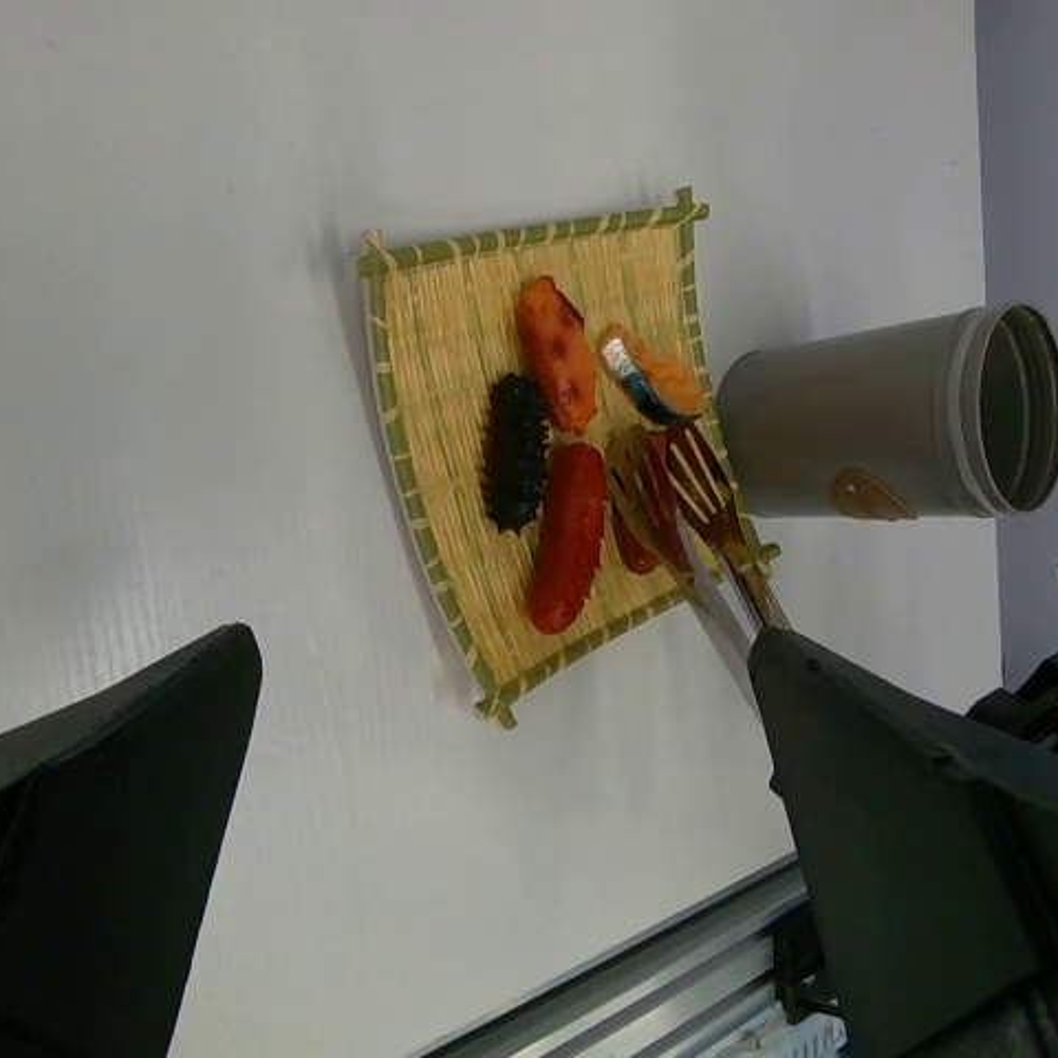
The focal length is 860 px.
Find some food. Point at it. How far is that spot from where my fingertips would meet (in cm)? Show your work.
Where the fingertips would meet: at (510, 649), depth ≈ 14.9 cm
Food: at (549, 325), depth ≈ 40.8 cm
Forward = object depth − fingertip depth = 40.8 − 14.9 = 25.9 cm
Right of the fingertips ≈ 1.5 cm
Down from the fingertips ≈ -12.0 cm
Distance = √(forward² + right² + down²) = √(25.9² + 1.5² + (-12.0)²) = 28.6 cm
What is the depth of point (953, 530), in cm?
68.8
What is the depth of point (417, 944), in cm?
39.4
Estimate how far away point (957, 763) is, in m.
0.086
